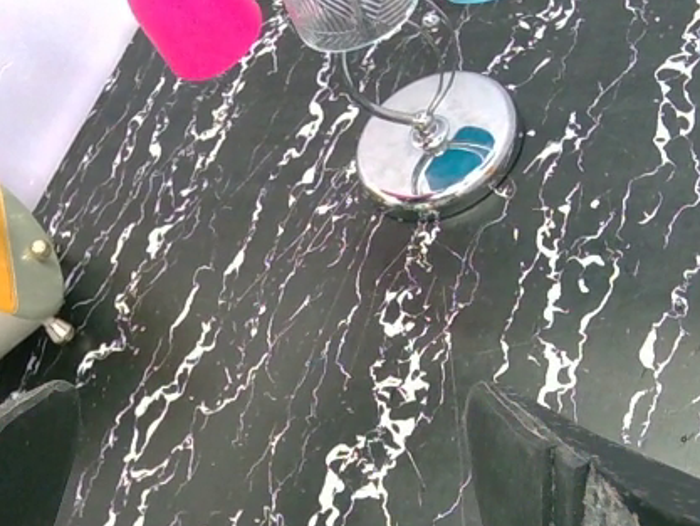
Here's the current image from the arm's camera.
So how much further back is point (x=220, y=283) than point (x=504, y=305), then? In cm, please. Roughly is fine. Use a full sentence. The additional distance from the camera to point (x=220, y=283), beyond point (x=504, y=305), is 14 cm.
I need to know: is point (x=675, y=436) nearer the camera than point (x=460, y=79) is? Yes.
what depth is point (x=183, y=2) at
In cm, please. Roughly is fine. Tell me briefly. Measured from the camera, point (x=183, y=2) is 45 cm away.
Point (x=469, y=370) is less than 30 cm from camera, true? No.
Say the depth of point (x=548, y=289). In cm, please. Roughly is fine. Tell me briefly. The photo places point (x=548, y=289) at a depth of 48 cm.
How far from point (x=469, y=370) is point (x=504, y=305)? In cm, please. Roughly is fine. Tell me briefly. From point (x=504, y=305) to point (x=469, y=370) it is 6 cm.
